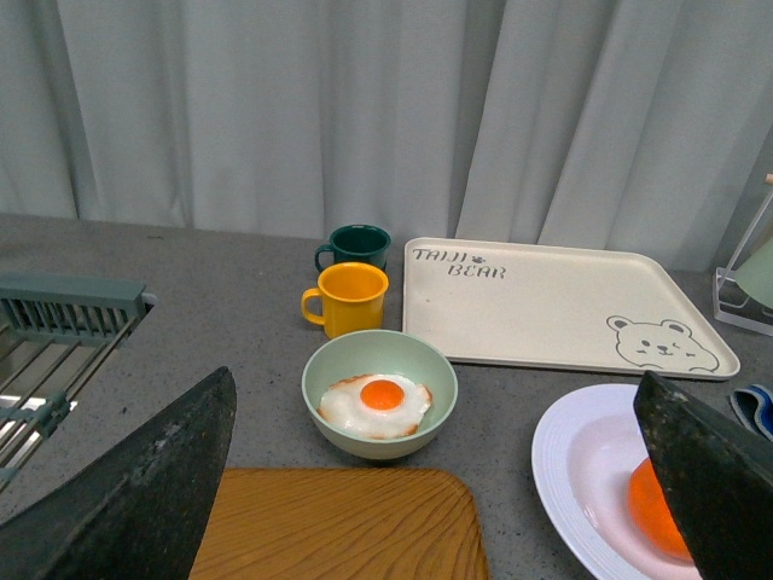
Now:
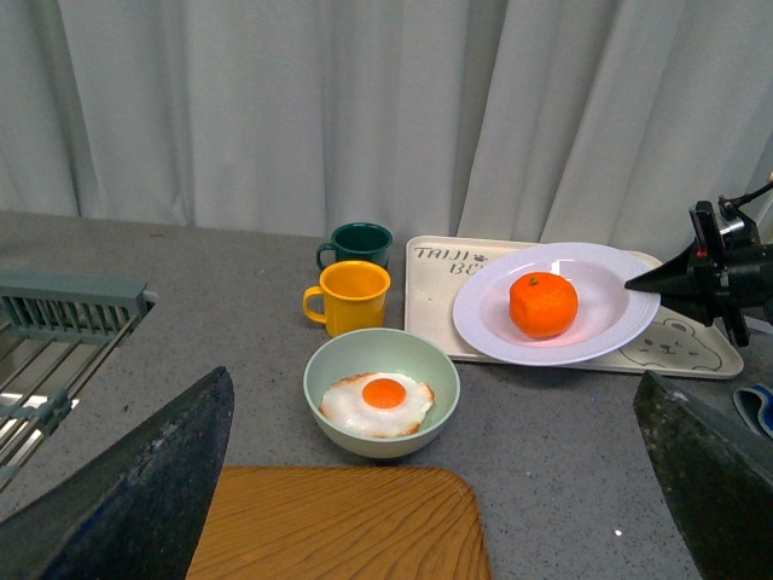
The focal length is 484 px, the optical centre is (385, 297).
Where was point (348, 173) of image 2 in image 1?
[346, 175]
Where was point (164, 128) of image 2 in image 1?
[163, 130]
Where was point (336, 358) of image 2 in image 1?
[334, 359]
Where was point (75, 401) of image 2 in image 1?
[73, 403]
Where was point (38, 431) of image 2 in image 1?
[36, 434]
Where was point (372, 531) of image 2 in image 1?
[370, 532]
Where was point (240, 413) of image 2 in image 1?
[239, 415]
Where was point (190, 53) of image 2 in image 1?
[188, 56]
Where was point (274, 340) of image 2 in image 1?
[273, 341]
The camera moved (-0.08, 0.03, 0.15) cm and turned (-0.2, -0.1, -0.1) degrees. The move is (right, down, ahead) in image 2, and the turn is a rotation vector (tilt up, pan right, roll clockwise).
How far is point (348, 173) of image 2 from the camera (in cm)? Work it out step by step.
Match in image 1: (346, 175)
Lens distortion: small
Without the rotation = (346, 175) rotated by (0.2, 0.1, 0.1) degrees = (347, 173)
Shift in x = 347 - 348 = -1 px, too small to triangulate
Depth ≈ 70.8 cm
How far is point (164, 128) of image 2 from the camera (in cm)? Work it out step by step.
Match in image 1: (163, 130)
Lens distortion: small
Without the rotation = (163, 130) rotated by (0.2, 0.1, 0.1) degrees = (164, 128)
Shift in x = 164 - 164 = 0 px, too small to triangulate
Depth ≈ 69.5 cm
